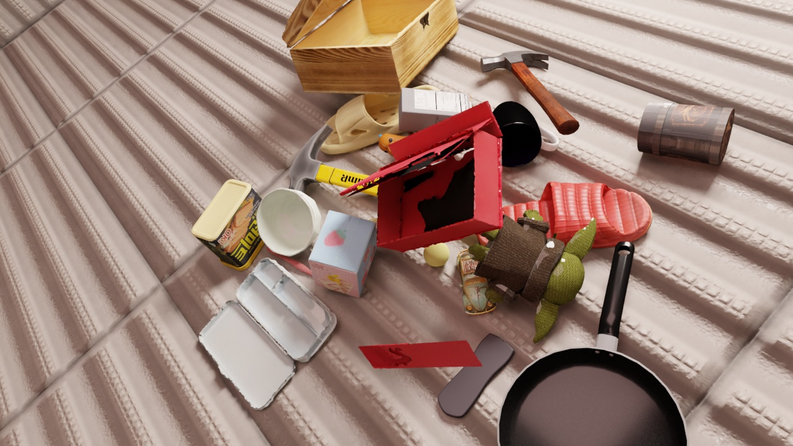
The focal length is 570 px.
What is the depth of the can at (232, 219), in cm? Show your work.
Endpoints: (258, 194), (214, 254)
True size ≈ 13.3 cm
Size in pixels = √((258 - 214)² + (254 - 194)²) = 74 px
Distance = focal length × true size / size in pixels = 570 × 13.3 / 74 = 102.4 cm
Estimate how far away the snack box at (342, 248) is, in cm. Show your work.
Endpoints: (355, 216), (330, 290)
True size ≈ 12.0 cm
Size in pixels = √((355 - 330)² + (290 - 216)²) = 78 px
Distance = focal length × true size / size in pixels = 570 × 12.0 / 78 = 87.7 cm
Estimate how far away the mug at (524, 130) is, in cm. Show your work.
Endpoints: (512, 101), (512, 167)
True size ≈ 10.9 cm
Size in pixels = 167 - 101 = 66 px
Distance = focal length × true size / size in pixels = 570 × 10.9 / 66 = 94.1 cm
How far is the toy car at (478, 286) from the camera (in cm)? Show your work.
Endpoints: (462, 250), (482, 314)
True size ≈ 9.6 cm
Size in pixels = √((482 - 462)² + (314 - 250)²) = 67 px
Distance = focal length × true size / size in pixels = 570 × 9.6 / 67 = 81.7 cm
